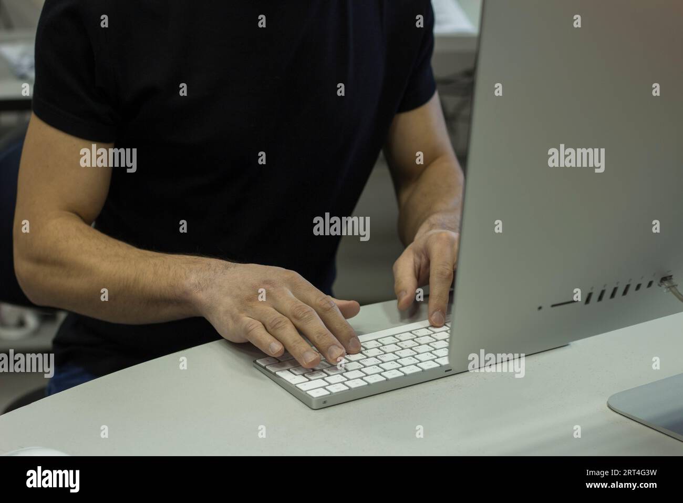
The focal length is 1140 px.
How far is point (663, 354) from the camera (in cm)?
121.9
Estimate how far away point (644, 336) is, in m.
1.25
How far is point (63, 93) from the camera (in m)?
1.35
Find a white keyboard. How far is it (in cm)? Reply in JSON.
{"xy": [366, 365], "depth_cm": 114.4}
